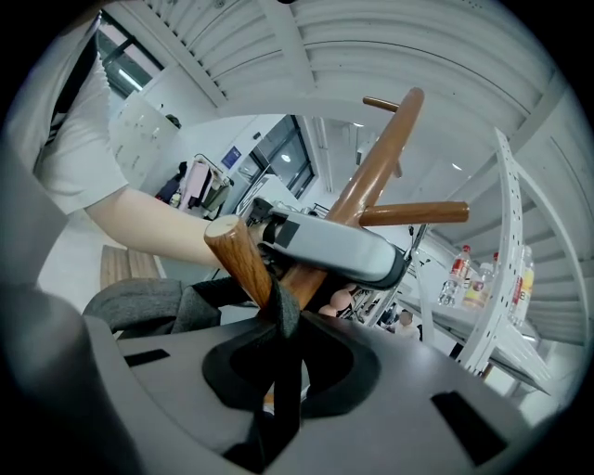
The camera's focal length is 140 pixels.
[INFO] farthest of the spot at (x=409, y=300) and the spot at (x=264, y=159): the spot at (x=264, y=159)
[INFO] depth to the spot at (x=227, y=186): 2.59 metres
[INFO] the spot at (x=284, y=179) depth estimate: 4.69 metres
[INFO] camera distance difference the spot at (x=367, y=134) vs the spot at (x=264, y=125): 0.67 metres
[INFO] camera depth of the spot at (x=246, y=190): 3.60 metres
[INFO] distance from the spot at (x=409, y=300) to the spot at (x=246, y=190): 3.99 metres
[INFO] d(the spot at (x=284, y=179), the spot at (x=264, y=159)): 1.42 metres
